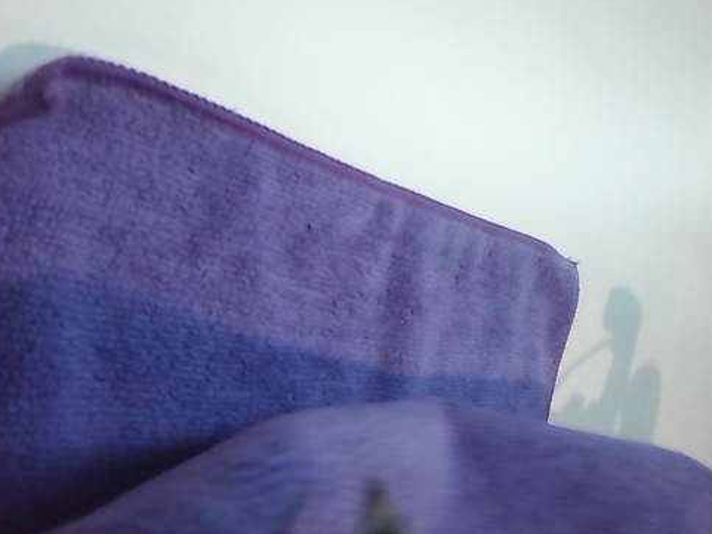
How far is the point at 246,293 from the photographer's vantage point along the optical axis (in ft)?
0.602

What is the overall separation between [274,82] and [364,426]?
0.108 metres

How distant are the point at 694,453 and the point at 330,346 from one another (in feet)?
1.579

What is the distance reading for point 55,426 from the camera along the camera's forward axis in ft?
0.505

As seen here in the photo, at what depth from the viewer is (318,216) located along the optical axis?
0.204 metres

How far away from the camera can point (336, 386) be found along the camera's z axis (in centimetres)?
22.1

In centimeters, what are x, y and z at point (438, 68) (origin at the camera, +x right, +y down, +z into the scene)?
(3.1, -7.4, 24.7)

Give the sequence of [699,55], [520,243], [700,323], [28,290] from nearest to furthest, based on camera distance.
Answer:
1. [28,290]
2. [520,243]
3. [699,55]
4. [700,323]

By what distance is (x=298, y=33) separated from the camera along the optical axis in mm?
196

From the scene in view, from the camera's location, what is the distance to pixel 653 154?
413 millimetres

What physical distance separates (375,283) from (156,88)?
10.1 cm

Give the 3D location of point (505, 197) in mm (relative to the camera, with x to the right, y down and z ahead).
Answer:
(66, -31, 294)

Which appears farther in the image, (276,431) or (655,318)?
(655,318)

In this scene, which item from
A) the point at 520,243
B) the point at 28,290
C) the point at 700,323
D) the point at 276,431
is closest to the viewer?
the point at 28,290

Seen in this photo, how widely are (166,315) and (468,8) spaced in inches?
6.59

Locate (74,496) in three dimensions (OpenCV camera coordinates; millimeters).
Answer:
(-65, 53, 161)

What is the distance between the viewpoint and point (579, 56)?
0.325 m

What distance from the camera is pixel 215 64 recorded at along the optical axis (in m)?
0.178

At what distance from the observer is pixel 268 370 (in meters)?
0.197

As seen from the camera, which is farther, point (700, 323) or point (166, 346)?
point (700, 323)

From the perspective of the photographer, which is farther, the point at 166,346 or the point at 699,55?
the point at 699,55

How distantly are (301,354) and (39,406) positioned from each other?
0.249ft

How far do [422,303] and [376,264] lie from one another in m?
0.032
